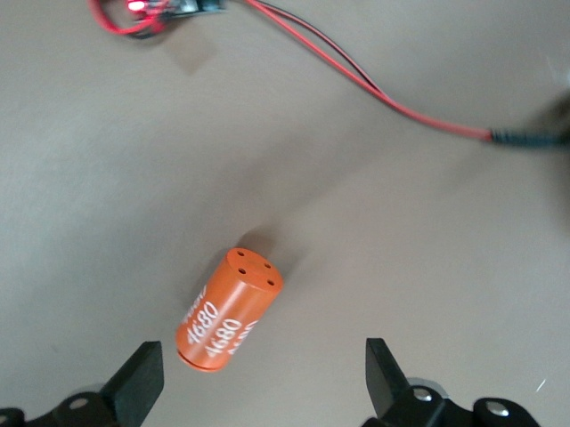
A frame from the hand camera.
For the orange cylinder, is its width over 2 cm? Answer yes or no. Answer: Yes
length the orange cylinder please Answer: Roughly 8.8 cm at its longest.
